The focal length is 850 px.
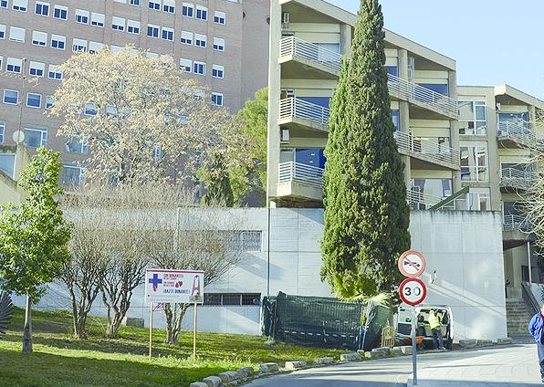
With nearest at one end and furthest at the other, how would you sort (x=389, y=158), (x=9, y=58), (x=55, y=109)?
1. (x=389, y=158)
2. (x=55, y=109)
3. (x=9, y=58)

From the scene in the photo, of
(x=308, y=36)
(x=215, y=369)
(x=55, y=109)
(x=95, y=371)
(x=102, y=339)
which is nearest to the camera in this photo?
(x=95, y=371)

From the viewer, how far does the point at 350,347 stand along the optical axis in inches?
1253

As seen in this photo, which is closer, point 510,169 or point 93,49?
point 510,169

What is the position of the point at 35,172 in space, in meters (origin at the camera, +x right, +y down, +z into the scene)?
(-6.20, -0.58, 22.56)

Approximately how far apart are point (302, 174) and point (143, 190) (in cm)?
909

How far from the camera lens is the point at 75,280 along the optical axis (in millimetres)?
28508

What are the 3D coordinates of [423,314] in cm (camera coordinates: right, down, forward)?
(616, 489, 3517)

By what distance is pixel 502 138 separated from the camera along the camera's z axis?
176 ft

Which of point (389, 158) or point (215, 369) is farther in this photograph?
point (389, 158)

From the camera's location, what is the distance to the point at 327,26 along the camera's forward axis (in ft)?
145

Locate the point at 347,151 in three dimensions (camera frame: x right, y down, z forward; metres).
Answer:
(3.26, -1.84, 36.85)

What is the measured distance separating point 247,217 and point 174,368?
16695 millimetres

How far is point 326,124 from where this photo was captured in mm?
41874

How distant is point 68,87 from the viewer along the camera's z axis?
169 ft

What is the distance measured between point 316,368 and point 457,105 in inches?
1077

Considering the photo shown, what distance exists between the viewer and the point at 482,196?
52.7 metres

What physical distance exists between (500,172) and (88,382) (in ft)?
139

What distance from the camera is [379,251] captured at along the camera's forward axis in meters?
35.3

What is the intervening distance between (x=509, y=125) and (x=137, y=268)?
31822mm

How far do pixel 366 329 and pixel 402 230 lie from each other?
6081mm

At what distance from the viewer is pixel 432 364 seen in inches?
978

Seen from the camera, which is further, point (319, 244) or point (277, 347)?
point (319, 244)
